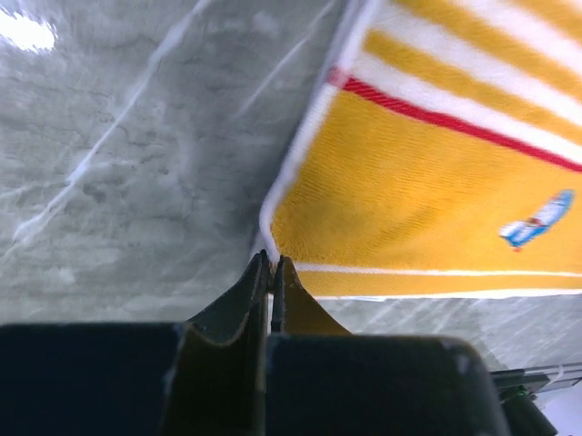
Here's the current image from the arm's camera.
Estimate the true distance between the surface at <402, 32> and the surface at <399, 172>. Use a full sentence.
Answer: Between the surface at <402, 32> and the surface at <399, 172>, the distance is 5.5 centimeters.
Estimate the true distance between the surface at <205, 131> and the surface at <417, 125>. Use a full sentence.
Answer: Between the surface at <205, 131> and the surface at <417, 125>, the distance is 8.2 centimeters.
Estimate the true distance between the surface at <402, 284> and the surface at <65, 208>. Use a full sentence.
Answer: Between the surface at <402, 284> and the surface at <65, 208>, the distance is 16.7 centimeters.
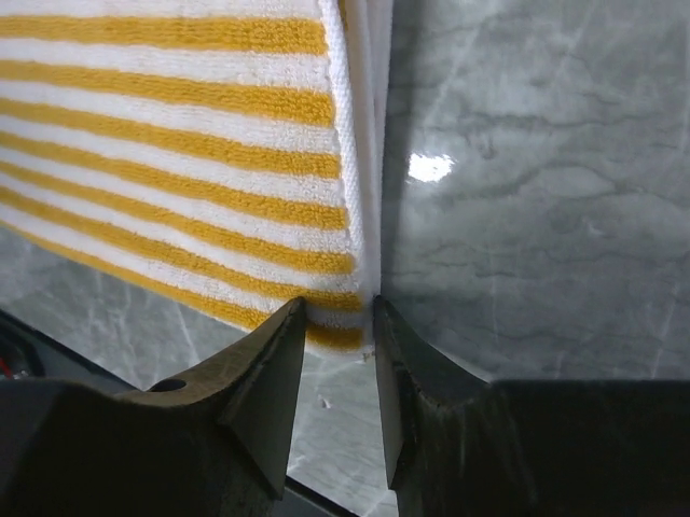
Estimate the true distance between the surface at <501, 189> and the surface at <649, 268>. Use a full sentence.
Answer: Between the surface at <501, 189> and the surface at <649, 268>, the distance is 4.0 centimeters.
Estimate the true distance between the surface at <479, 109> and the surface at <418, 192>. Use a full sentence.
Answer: Between the surface at <479, 109> and the surface at <418, 192>, the distance is 2.9 centimeters.
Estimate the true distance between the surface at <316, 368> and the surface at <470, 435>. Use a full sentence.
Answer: Between the surface at <316, 368> and the surface at <470, 435>, the distance is 15.1 centimeters.
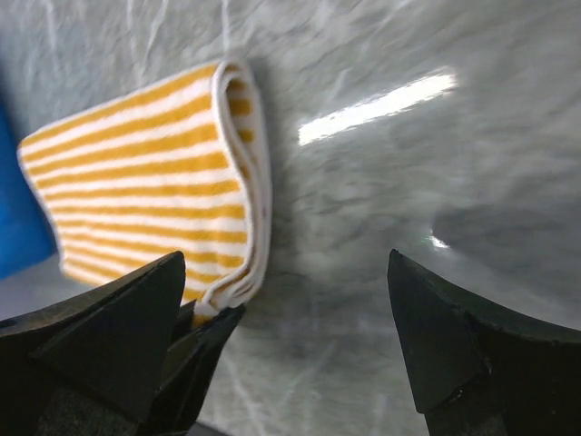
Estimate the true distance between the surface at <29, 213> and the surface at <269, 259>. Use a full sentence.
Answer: Between the surface at <29, 213> and the surface at <269, 259>, the distance is 45.1 centimeters.
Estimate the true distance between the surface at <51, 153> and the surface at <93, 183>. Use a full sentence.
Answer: Between the surface at <51, 153> and the surface at <93, 183>, the distance is 6.9 centimeters.
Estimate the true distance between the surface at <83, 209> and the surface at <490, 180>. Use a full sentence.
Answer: Between the surface at <83, 209> and the surface at <490, 180>, the distance is 36.0 centimeters.
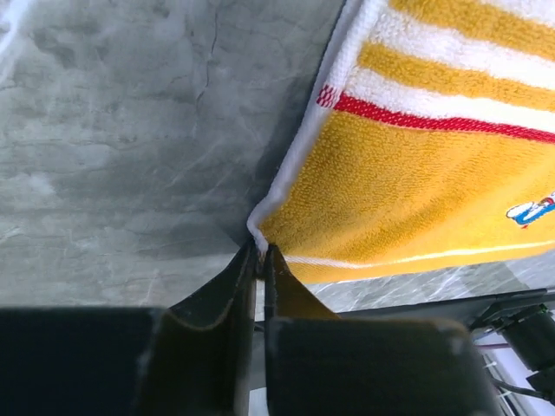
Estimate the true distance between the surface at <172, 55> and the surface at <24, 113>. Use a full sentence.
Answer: Between the surface at <172, 55> and the surface at <24, 113>, the distance is 3.8 centimeters.
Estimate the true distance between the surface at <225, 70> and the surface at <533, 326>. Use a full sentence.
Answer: Between the surface at <225, 70> and the surface at <533, 326>, the distance is 50.8 centimeters.
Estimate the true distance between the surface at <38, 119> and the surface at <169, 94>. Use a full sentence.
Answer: Between the surface at <38, 119> and the surface at <169, 94>, the distance is 3.2 centimeters.
